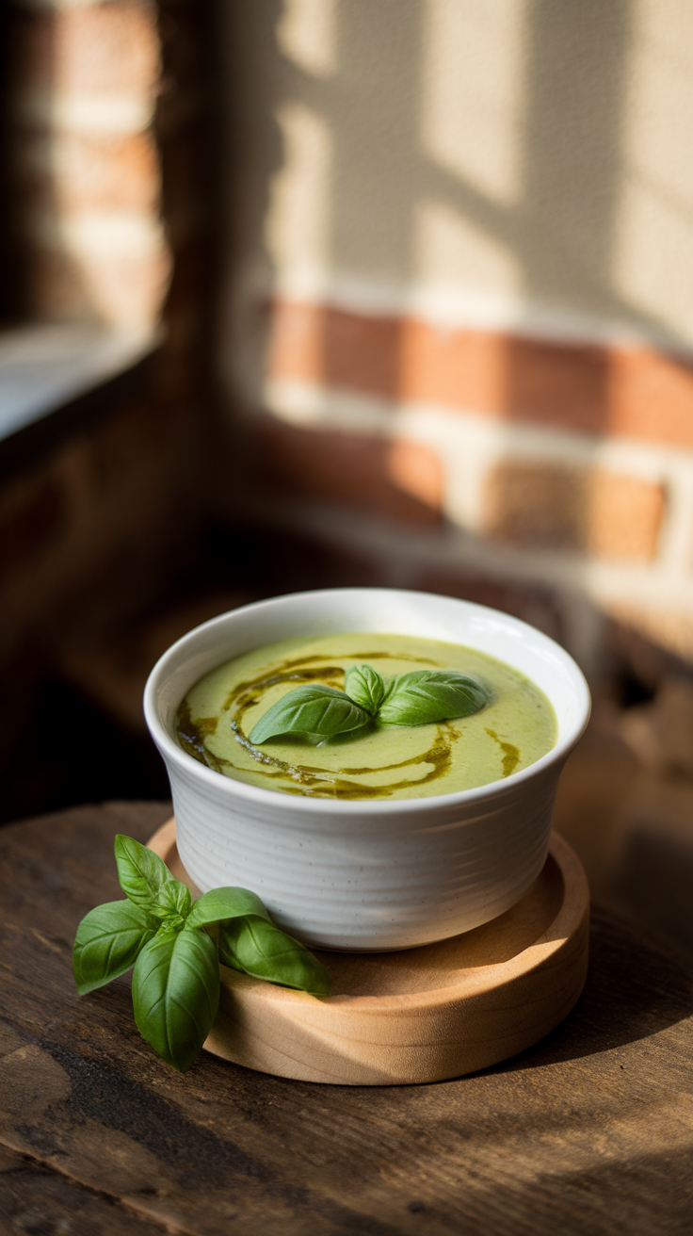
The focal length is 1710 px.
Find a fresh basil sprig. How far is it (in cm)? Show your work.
Position in the image: (182, 951)
Opposite edges: (80, 926), (328, 987)
Apparent span = sqrt((328 - 80)^2 + (987 - 926)^2) = 255 px
Physical span: about 7.3 cm
Distance from the camera = focal length * physical span / apparent span = 1710 * 7.3 / 255 = 49.0 cm
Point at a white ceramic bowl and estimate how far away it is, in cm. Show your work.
Position in the image: (363, 837)
Opposite edges: (167, 767), (553, 807)
Apparent span = sqrt((553 - 167)^2 + (807 - 767)^2) = 388 px
Physical span: about 11.2 cm
Distance from the camera = focal length * physical span / apparent span = 1710 * 11.2 / 388 = 49.4 cm
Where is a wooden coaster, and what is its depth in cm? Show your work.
Position in the image: (415, 994)
Opposite edges: (208, 1038), (586, 957)
Apparent span = sqrt((586 - 208)^2 + (1038 - 957)^2) = 387 px
Physical span: about 11.3 cm
Distance from the camera = focal length * physical span / apparent span = 1710 * 11.3 / 387 = 49.9 cm
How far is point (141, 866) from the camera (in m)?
0.523
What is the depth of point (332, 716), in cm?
51.8
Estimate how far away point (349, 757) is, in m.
0.516
